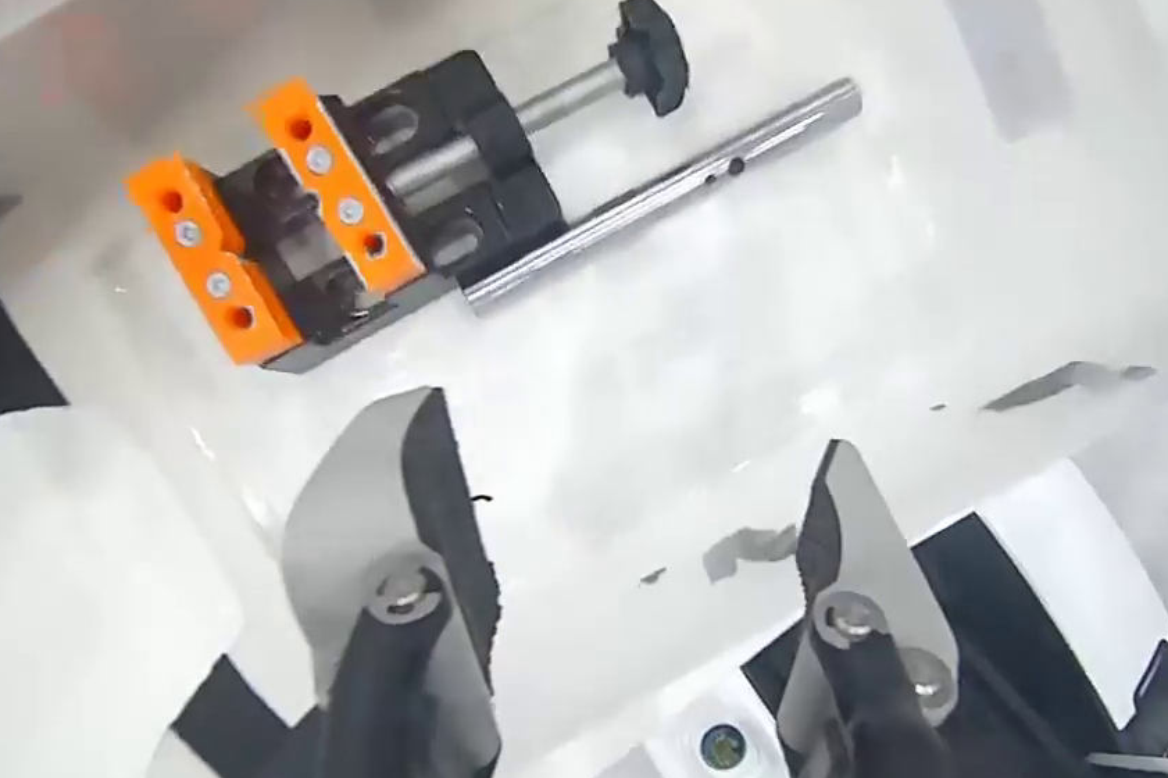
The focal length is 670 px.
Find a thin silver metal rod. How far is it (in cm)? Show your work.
Position in the image: (664, 196)
Endpoints: (467, 298), (860, 90)
Size in pixels = sqrt((860 - 467)^2 + (298 - 90)^2) = 445 px
Real size: about 15.5 cm
Depth = focal length * real size / size in pixels = 670 * 15.5 / 445 = 23.3 cm
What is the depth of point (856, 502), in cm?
10.5
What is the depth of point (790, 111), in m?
0.23
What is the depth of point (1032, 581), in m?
0.67
